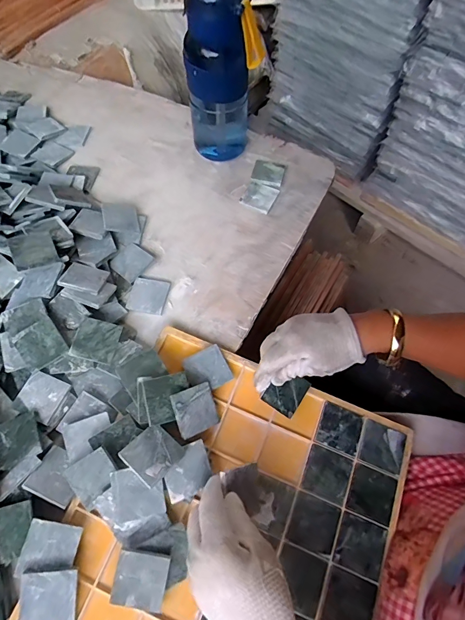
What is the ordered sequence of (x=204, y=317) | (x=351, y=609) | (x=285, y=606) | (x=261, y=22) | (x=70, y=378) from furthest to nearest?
(x=261, y=22), (x=204, y=317), (x=70, y=378), (x=351, y=609), (x=285, y=606)

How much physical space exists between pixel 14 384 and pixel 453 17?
0.927 metres

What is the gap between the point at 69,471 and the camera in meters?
0.383

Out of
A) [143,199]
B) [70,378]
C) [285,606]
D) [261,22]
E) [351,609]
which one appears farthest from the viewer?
[261,22]

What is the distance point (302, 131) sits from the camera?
1050 millimetres

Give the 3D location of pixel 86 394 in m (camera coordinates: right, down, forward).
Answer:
(-0.166, 0.095, 0.422)

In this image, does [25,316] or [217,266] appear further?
[217,266]

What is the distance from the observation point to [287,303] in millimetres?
644

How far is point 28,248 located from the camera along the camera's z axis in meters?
0.448

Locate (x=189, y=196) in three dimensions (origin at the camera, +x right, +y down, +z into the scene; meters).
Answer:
(-0.066, -0.173, 0.568)

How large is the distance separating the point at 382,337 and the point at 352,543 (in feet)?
0.706

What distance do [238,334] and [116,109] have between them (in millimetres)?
482

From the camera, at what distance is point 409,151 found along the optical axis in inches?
35.61

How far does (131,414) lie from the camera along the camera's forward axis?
40.8 cm

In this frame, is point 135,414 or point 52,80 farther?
point 52,80

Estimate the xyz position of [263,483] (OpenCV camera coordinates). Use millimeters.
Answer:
(34, 188, 403)

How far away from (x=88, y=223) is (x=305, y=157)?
349 mm

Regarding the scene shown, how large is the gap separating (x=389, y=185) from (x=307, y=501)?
2.921ft

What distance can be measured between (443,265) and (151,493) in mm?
966

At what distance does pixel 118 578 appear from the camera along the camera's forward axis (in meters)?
0.353

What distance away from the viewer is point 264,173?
57.3cm

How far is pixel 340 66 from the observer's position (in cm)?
87.2

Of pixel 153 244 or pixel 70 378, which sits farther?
pixel 153 244
